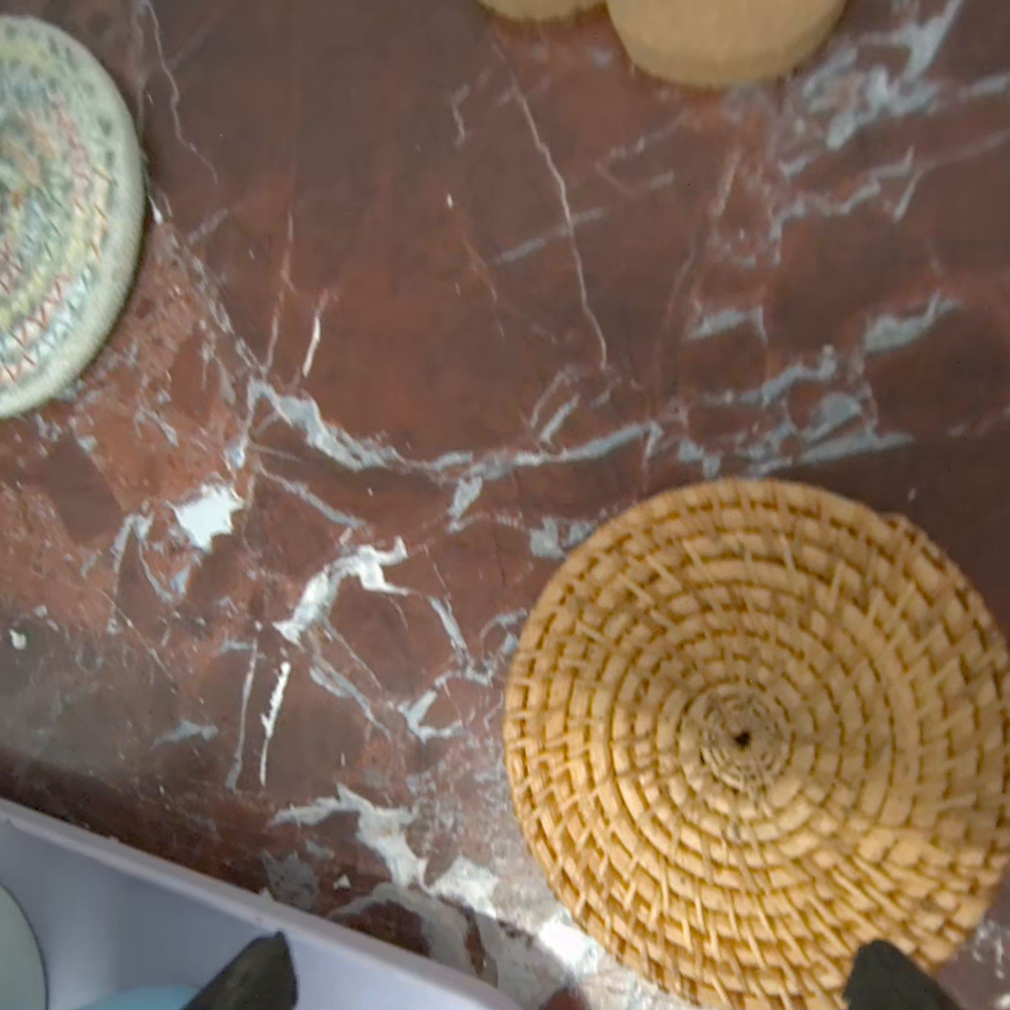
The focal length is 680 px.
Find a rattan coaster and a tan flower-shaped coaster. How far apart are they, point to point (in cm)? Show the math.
Rattan coaster: at (768, 715), depth ≈ 14.3 cm
Tan flower-shaped coaster: at (708, 35), depth ≈ 14.0 cm
Difference in the image plane ≈ 13.3 cm
Depth difference = 14.3 - 14.0 = 0.3 cm
Total distance = √(difference in the image plane² + depth difference²) = √(13.3² + 0.3²) = 13.3 cm
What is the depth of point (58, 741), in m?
0.201
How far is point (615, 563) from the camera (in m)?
0.149
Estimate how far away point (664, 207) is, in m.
0.149
